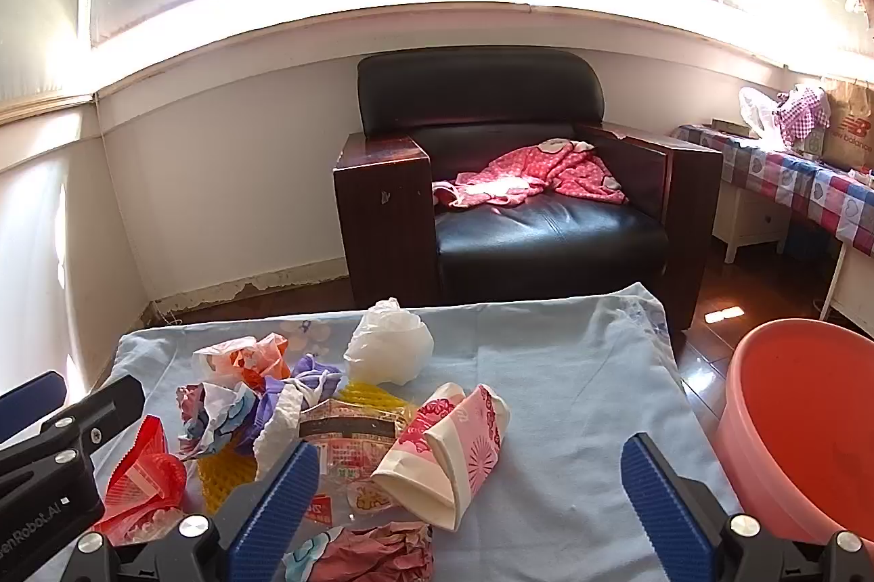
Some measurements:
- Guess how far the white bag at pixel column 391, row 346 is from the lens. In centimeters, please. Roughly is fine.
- About 28 centimeters
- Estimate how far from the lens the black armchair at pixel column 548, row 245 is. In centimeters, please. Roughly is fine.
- About 86 centimeters
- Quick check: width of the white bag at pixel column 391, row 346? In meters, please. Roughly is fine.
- About 0.06 meters
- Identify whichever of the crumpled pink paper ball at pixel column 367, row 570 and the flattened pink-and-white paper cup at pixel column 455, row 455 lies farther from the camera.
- The flattened pink-and-white paper cup
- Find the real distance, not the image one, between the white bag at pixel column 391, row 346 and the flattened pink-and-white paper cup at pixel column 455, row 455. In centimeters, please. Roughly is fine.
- About 11 centimeters
